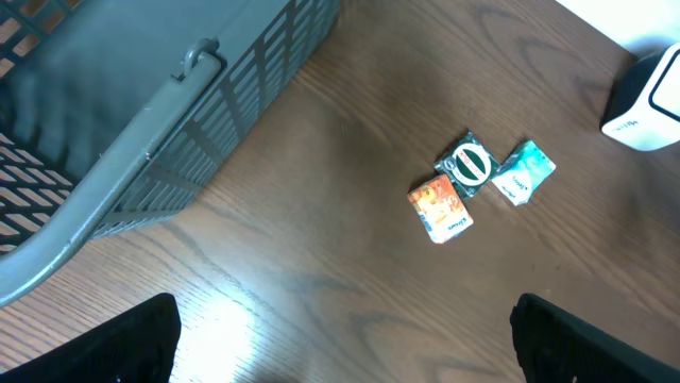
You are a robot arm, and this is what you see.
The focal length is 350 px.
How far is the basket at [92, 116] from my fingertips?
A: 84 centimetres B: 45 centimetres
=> B
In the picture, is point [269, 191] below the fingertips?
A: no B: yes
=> A
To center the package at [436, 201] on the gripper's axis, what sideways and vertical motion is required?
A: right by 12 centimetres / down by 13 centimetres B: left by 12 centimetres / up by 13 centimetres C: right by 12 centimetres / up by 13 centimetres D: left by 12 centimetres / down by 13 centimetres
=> A
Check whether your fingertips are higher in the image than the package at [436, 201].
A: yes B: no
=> B
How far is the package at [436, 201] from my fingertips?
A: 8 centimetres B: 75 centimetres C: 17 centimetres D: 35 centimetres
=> D
